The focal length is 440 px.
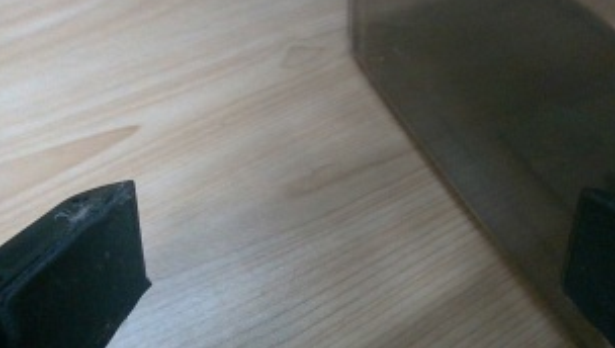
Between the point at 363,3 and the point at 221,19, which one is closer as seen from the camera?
the point at 363,3

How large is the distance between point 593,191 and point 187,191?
0.120 m

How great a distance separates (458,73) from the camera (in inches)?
4.74

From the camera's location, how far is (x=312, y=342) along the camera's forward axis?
0.412 ft

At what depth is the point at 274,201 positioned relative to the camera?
15.2cm

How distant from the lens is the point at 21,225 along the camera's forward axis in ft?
0.473

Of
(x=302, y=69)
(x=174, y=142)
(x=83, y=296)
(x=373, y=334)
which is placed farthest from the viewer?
(x=302, y=69)

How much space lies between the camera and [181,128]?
6.62 inches

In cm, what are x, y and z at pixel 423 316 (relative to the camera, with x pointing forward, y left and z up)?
(13.1, -3.5, -4.3)

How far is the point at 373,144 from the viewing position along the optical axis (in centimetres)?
16.7

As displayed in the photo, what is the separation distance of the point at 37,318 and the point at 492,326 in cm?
11.9

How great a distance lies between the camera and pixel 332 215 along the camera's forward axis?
0.149 meters

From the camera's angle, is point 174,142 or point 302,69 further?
point 302,69

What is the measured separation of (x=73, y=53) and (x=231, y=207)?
106 millimetres

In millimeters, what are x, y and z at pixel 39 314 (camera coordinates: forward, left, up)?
(61, 37, -20)

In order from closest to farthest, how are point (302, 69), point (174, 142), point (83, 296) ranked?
1. point (83, 296)
2. point (174, 142)
3. point (302, 69)

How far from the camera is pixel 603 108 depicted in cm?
8.3

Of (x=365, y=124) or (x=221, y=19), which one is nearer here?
(x=365, y=124)

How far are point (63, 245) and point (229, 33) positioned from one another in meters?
0.152

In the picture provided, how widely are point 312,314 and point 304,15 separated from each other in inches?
5.53

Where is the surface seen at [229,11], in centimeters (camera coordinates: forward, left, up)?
(20.9, 3.7, 7.6)

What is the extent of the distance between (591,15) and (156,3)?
187 mm

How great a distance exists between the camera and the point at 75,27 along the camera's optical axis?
199 mm
